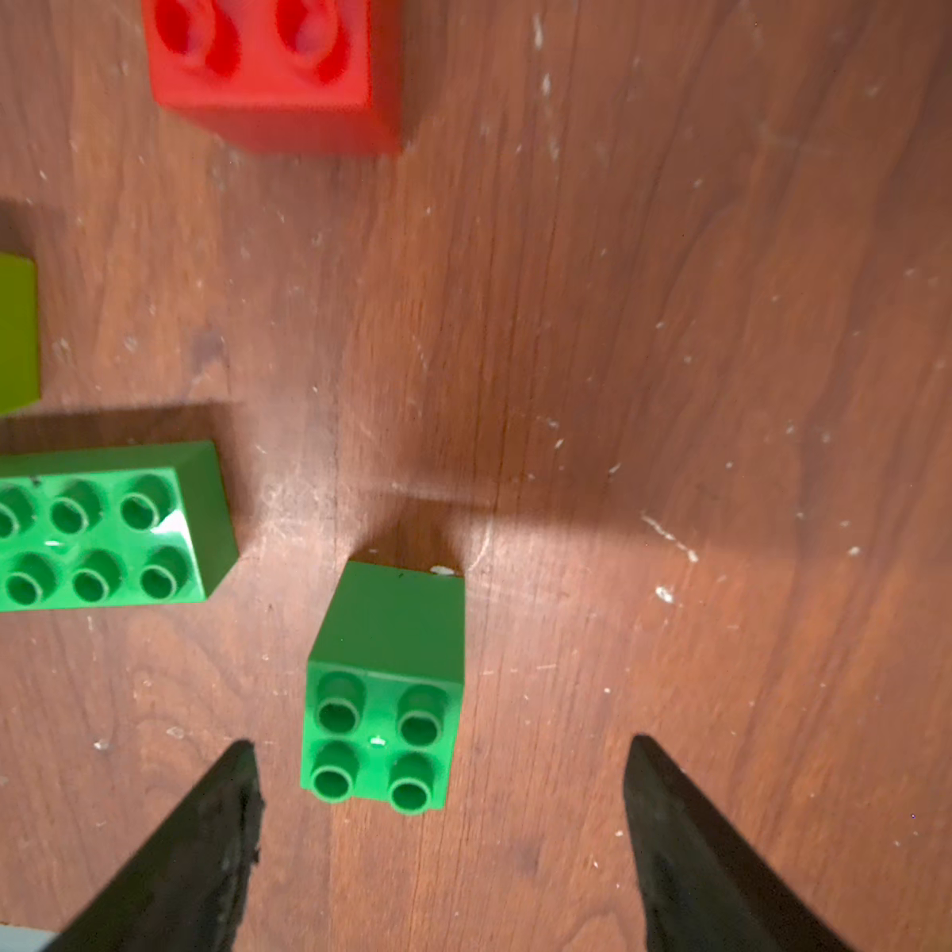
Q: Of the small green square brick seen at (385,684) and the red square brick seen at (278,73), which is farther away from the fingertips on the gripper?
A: the red square brick
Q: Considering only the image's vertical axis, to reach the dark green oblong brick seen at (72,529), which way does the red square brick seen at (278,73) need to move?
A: down
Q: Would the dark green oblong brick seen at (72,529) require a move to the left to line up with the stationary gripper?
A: no
